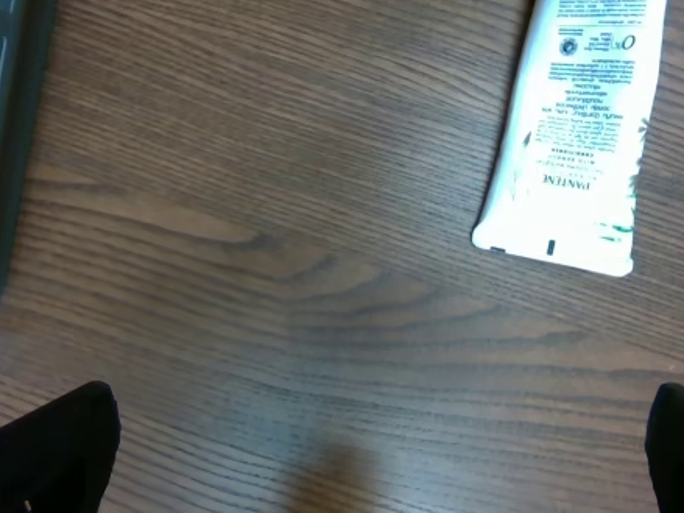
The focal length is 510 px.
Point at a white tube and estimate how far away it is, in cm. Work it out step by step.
Position in the image: (575, 108)
Edges: (510, 96), (650, 115)
Apparent span = √((650 - 510)² + (115 - 96)²) = 141 px
True span ≈ 6.4 cm
Depth = focal length × true span / apparent span = 510 × 6.4 / 141 = 23.1 cm
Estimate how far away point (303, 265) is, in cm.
27.2
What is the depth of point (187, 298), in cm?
27.5
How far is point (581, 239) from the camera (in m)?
0.236
